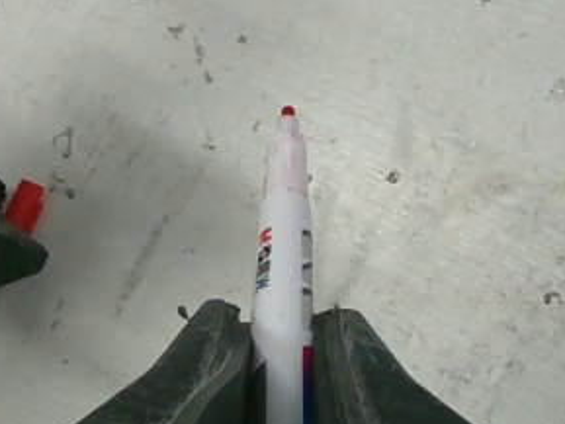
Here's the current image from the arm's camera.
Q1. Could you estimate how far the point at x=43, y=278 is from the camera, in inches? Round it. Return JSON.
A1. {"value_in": 15}

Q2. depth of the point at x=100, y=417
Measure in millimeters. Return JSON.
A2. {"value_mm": 91}

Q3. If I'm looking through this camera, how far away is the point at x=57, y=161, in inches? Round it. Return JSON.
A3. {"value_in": 15}

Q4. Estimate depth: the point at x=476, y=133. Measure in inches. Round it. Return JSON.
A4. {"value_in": 13}

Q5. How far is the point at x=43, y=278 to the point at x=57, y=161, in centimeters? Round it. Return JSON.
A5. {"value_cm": 5}

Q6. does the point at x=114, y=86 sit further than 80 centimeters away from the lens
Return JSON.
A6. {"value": false}

